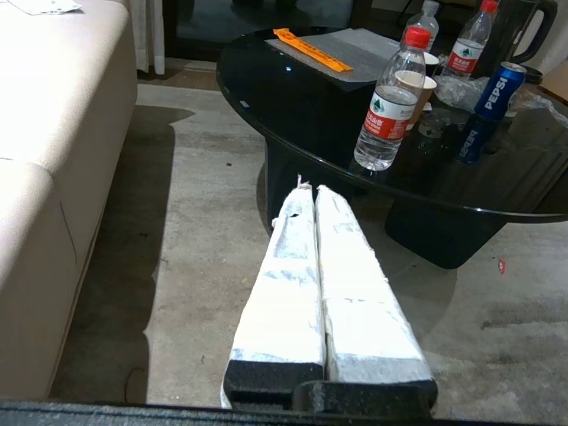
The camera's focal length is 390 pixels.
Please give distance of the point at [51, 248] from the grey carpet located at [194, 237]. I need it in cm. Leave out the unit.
51.1

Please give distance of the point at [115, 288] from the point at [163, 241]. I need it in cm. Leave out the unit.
18.0

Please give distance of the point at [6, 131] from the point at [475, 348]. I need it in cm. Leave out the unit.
104.4

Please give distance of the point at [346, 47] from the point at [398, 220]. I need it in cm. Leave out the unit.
51.8

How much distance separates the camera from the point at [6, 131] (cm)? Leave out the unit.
55.6

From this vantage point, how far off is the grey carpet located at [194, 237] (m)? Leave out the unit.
1.032

